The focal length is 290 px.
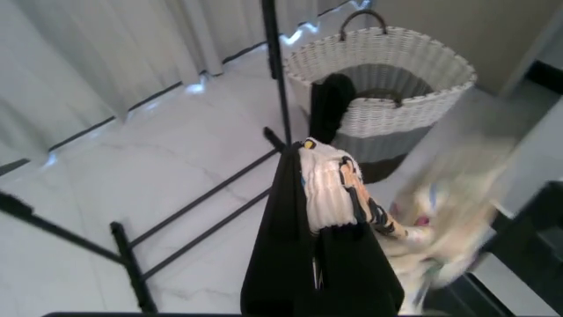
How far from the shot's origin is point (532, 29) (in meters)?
1.07

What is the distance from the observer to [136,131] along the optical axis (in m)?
1.39

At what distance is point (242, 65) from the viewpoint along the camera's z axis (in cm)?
160.0

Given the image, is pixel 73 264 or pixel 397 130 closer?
pixel 397 130

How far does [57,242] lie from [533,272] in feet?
4.68

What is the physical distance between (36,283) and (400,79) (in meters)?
1.49

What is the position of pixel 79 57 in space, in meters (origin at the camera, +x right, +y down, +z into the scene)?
(-0.857, -0.435, 1.203)

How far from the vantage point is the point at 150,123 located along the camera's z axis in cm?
141.3

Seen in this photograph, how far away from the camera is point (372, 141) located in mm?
866

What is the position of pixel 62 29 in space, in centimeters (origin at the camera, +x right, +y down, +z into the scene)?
(-87.0, -51.8, 112.1)

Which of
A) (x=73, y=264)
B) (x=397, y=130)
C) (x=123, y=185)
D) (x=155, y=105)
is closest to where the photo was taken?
(x=397, y=130)

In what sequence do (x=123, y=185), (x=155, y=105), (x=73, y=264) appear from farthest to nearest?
(x=155, y=105)
(x=123, y=185)
(x=73, y=264)

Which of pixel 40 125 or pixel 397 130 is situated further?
pixel 40 125

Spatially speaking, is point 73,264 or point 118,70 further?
point 118,70

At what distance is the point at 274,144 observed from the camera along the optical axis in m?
1.23

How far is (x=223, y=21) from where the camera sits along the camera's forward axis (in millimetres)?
1453

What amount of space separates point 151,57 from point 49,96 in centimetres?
47.1

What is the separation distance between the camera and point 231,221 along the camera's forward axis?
107.3cm

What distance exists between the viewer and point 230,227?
105.9cm

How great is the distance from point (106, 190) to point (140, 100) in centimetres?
51.2

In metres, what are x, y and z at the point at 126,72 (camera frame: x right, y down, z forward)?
(-0.748, -0.422, 1.373)

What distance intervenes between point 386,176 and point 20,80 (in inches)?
59.78

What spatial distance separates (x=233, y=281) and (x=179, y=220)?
324 mm
